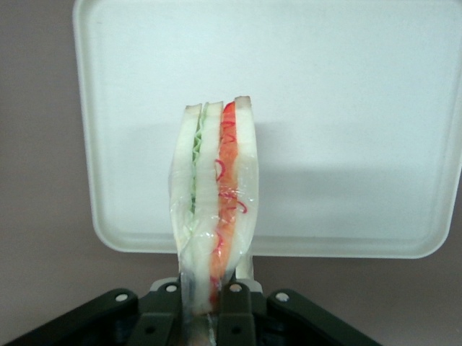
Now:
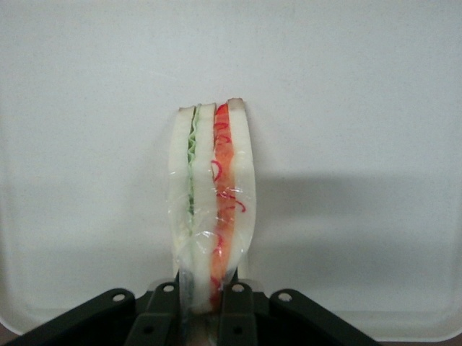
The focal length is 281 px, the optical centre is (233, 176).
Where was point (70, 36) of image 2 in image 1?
[158, 28]
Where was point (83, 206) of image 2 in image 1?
[161, 156]
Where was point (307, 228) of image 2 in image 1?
[327, 175]
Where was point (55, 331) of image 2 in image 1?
on the gripper
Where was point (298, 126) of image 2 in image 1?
[323, 98]
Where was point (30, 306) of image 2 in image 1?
[119, 230]
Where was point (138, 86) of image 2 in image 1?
[207, 66]
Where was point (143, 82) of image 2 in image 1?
[210, 63]
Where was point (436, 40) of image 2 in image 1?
[428, 36]
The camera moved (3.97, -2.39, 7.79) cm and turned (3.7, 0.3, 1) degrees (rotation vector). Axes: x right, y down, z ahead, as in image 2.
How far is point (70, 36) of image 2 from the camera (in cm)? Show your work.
Match in image 1: (158, 28)
Lens distortion: small
Without the rotation = (158, 28) rotated by (-3.7, -0.3, -1) degrees = (156, 52)
Disparity in x = 156 - 70 = 86 px
Pixels from centre = 156 - 233 = -77 px
Depth = (focal length · move right - pixels from centre · move ahead) / disparity = (281 · 3.97 - (-77) · 7.79) / 86 = (1115.57 - (-599.83)) / 86 = 1715.4 / 86 = 19.9 cm
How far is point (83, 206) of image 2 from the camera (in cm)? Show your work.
Match in image 1: (161, 156)
Lens distortion: small
Without the rotation = (161, 156) rotated by (-3.7, -0.3, -1) degrees = (159, 175)
Disparity in x = 159 - 83 = 76 px
Pixels from centre = 159 - 233 = -74 px
Depth = (focal length · move right - pixels from centre · move ahead) / disparity = (281 · 3.97 - (-74) · 7.79) / 76 = (1115.57 - (-576.46)) / 76 = 1692.03 / 76 = 22.3 cm
